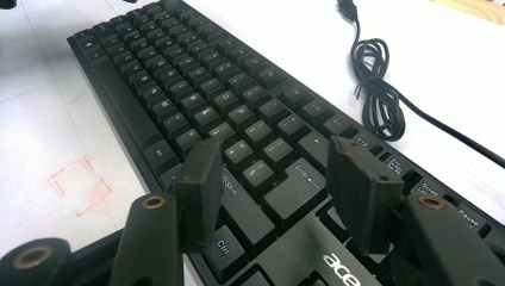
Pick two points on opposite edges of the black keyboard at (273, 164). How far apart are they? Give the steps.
True size ≈ 12.9 cm
Endpoints: (198, 271), (321, 97)
Size in the image = √((321 - 198)² + (271 - 97)²) = 213 px
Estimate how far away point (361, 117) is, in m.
0.196
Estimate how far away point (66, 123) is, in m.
0.208
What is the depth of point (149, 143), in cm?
16.9
